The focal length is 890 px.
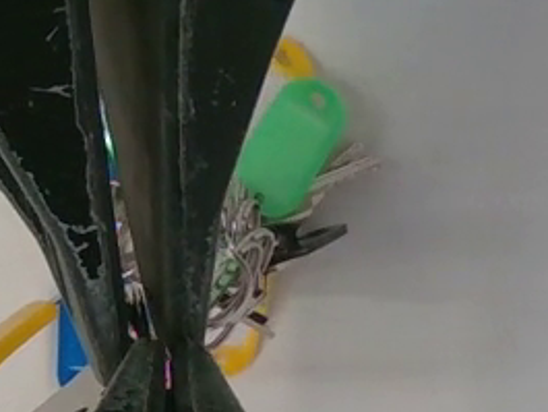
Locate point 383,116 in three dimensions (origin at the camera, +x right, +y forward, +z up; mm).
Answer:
(34, 290, 28)

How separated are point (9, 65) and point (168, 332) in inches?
2.32

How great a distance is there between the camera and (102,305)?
138 mm

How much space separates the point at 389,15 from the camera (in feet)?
0.940

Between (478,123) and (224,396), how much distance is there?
0.647 feet

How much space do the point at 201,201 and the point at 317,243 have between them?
15.8 centimetres

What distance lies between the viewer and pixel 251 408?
29.5 cm

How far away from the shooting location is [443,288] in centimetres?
30.0

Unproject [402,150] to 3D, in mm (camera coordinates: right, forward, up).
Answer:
(40, 292, 17)

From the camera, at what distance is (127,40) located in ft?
0.403

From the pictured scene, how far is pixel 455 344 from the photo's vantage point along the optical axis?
30.2 cm

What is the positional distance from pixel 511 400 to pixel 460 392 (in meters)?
0.018

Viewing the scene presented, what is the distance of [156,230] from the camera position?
0.137 metres

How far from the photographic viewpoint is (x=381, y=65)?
0.288m

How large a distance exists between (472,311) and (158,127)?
20.1cm

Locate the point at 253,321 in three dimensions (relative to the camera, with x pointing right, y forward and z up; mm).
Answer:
(-7, 285, -37)

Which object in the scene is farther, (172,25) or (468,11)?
(468,11)

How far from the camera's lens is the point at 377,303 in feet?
0.974
